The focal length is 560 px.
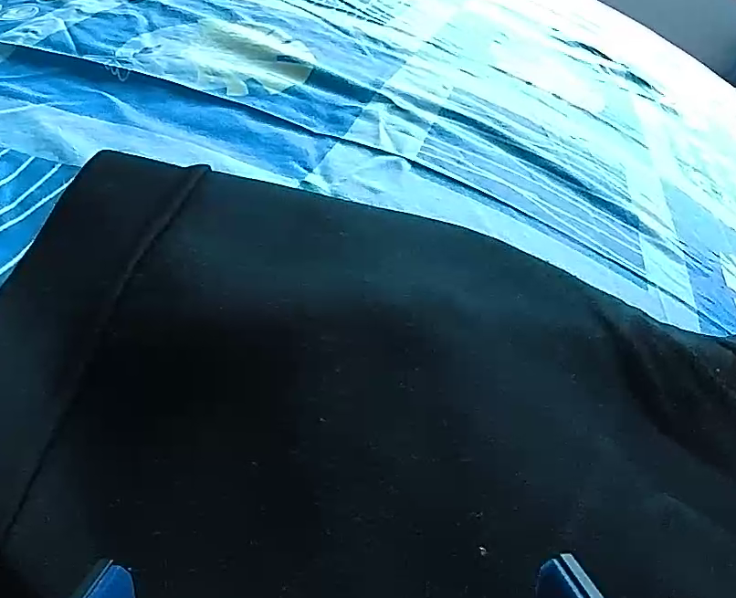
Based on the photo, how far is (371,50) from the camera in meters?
0.419

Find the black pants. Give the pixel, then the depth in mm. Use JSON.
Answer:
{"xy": [381, 478], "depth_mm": 134}

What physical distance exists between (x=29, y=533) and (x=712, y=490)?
230 mm

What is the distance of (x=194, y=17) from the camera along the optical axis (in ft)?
1.270

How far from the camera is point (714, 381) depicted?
0.731 ft

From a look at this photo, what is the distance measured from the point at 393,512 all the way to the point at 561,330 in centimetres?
10.1

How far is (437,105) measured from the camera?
372 mm

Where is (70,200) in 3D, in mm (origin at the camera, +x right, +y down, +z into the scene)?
(-99, -38, 171)

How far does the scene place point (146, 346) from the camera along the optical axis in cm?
14.2

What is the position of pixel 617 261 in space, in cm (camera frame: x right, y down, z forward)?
(14.4, -2.7, 30.5)

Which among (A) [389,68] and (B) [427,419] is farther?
(A) [389,68]

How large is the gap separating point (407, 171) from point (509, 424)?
175mm

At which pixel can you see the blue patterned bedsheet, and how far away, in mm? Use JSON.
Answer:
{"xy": [244, 50], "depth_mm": 361}

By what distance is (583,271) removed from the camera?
285 millimetres

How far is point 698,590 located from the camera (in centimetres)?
14.4

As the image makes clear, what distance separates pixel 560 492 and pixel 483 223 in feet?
0.542

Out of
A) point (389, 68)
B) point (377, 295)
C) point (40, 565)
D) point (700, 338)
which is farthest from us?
point (389, 68)

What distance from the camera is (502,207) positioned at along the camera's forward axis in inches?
11.86

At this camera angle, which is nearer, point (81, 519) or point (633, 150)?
point (81, 519)
